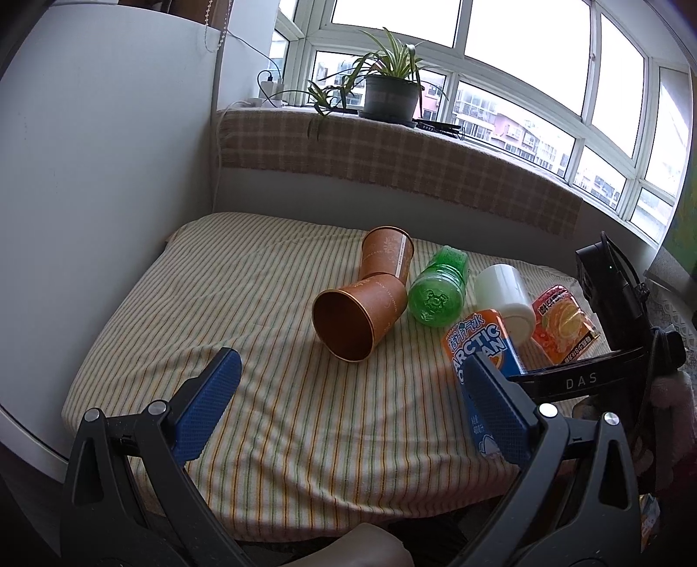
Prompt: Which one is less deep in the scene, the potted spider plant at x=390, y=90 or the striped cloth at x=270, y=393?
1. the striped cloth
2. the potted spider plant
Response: 1

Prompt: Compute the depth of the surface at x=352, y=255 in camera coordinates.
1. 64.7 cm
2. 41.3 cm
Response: 2

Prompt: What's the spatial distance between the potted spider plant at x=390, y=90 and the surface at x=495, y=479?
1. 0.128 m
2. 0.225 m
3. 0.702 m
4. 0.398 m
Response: 3

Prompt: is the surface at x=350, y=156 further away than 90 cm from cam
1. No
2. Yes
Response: 1

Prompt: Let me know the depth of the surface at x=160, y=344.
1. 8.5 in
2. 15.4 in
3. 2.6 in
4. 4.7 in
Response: 1

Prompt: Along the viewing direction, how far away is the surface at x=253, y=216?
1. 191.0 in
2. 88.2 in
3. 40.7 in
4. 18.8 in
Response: 4

